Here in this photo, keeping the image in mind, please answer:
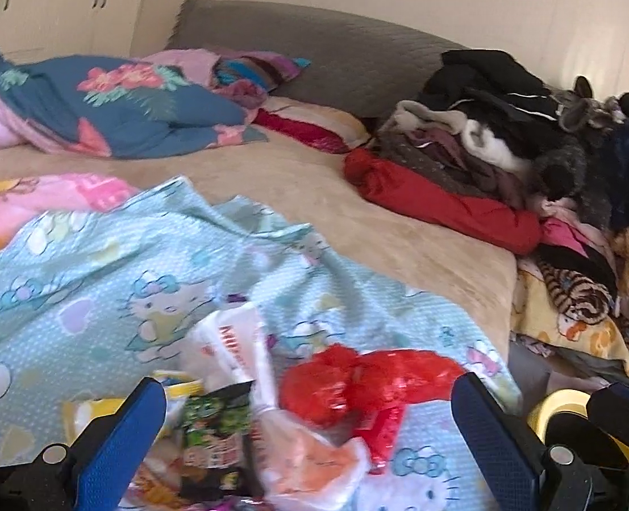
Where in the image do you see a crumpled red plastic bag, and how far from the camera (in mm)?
[354,380], 249 mm

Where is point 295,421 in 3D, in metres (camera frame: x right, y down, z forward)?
(-0.012, 0.109, 0.212)

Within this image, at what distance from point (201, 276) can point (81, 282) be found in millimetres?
135

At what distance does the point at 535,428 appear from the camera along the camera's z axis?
260mm

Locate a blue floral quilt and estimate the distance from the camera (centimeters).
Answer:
[105,101], 65.5 centimeters

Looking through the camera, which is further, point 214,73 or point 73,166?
point 214,73

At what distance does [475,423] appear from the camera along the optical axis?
0.288 ft

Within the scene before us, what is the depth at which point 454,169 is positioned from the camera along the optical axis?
3.007 feet

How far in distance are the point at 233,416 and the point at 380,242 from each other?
0.479 metres

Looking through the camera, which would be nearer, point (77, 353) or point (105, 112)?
point (77, 353)

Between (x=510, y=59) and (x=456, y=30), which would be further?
(x=456, y=30)

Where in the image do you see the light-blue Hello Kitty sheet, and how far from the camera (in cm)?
[19,323], 22.3 cm

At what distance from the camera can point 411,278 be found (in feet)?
1.771

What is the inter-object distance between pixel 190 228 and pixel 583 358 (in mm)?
1009

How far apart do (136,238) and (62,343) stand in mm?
146

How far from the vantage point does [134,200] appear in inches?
17.51

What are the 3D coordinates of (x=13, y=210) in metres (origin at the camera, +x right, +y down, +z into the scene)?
(-0.357, -0.065, 0.300)

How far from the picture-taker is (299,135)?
1240mm

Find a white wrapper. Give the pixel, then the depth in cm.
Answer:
[229, 350], 23.7 cm

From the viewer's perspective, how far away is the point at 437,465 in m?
0.241

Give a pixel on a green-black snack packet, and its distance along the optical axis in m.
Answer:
(216, 436), 0.191 m

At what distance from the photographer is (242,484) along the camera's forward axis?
164mm
